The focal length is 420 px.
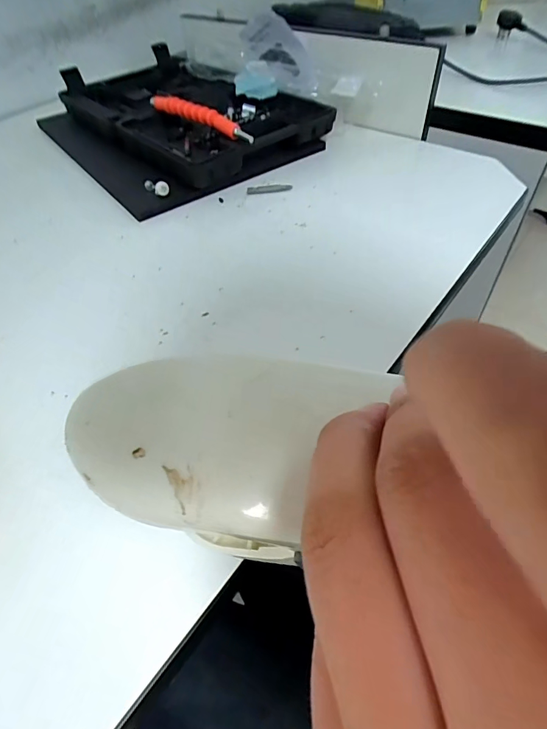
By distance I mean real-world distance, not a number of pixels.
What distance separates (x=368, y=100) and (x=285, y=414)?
53.7 cm

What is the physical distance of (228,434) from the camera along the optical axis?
0.366 ft

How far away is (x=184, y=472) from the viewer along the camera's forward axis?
108 mm

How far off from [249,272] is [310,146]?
23.2cm

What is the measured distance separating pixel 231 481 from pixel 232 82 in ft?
2.014

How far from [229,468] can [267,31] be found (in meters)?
0.654

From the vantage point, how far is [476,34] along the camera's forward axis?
759mm

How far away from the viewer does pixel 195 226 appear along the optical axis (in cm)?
41.1

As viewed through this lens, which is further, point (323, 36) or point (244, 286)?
point (323, 36)

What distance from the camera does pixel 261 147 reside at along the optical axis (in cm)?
45.1

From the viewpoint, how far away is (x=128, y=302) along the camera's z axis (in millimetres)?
341

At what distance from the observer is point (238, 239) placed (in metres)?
0.398

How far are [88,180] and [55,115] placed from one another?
0.678 ft

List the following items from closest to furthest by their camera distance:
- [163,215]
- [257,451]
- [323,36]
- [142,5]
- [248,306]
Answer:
[257,451]
[248,306]
[163,215]
[323,36]
[142,5]

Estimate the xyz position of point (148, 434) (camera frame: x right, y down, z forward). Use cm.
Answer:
(-3.4, 1.9, 11.3)

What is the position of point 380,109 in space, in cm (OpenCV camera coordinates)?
(13.7, -32.9, 54.2)

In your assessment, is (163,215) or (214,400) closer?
(214,400)

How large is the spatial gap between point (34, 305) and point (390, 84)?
0.476 m

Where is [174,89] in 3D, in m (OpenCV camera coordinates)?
(-0.149, -0.414, 0.633)

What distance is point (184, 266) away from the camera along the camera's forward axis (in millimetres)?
374

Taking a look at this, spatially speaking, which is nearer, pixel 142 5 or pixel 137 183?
pixel 137 183

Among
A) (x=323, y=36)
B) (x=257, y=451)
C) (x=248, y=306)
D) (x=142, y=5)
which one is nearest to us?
(x=257, y=451)

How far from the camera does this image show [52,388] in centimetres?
28.9
